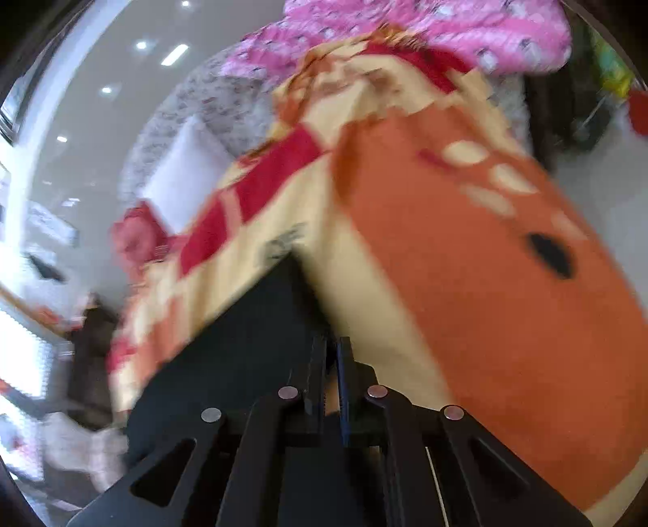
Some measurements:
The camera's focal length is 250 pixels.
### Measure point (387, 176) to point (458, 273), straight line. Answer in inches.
about 3.6in

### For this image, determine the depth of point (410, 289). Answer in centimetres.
about 13.0cm

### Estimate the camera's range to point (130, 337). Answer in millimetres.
about 382mm

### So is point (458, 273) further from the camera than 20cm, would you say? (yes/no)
no

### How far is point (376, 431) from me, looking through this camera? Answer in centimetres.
about 6.4cm

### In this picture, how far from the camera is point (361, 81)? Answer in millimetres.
about 226mm

